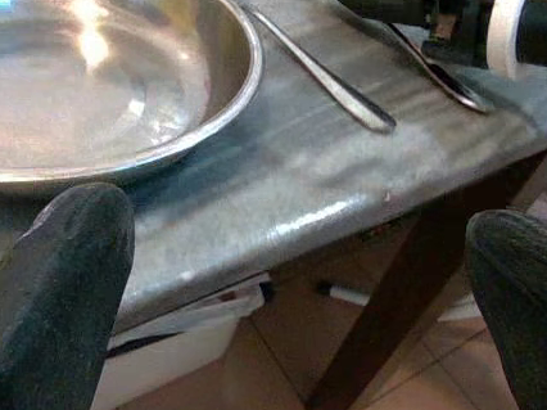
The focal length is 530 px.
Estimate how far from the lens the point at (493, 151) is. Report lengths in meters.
roughly 0.249 meters
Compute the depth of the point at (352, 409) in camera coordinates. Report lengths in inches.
roughly 30.7 inches
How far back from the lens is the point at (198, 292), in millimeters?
roughly 178 millimeters
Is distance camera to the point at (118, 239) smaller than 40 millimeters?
no
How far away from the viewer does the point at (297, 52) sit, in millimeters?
roughly 267 millimeters
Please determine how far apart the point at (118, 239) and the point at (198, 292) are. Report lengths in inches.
roughly 3.5 inches
